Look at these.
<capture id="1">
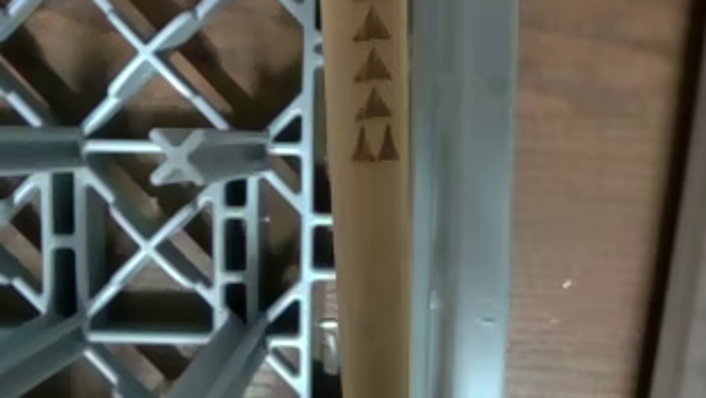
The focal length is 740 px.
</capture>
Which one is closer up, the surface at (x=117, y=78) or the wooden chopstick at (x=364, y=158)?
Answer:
The wooden chopstick at (x=364, y=158).
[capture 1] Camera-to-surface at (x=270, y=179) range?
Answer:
21.2 cm.
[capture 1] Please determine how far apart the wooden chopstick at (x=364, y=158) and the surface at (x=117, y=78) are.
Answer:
15.1 cm.
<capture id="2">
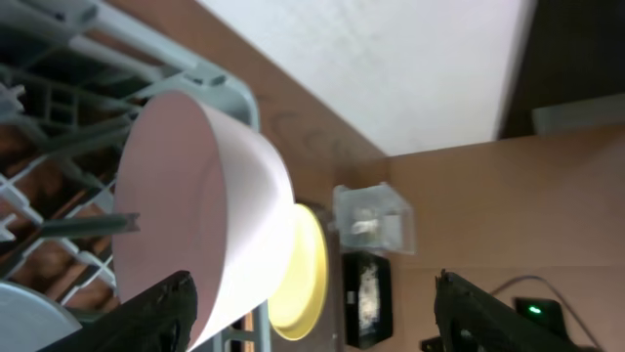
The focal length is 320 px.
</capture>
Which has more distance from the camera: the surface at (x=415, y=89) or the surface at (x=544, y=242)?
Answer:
The surface at (x=544, y=242).
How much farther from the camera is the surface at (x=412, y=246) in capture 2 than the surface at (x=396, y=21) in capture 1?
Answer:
79.8 cm.
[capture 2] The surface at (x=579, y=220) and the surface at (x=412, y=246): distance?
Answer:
51.6 cm.
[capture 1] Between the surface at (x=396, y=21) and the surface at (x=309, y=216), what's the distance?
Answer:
14.6 cm.
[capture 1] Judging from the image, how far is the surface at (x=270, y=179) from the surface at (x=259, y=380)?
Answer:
6.5 cm.
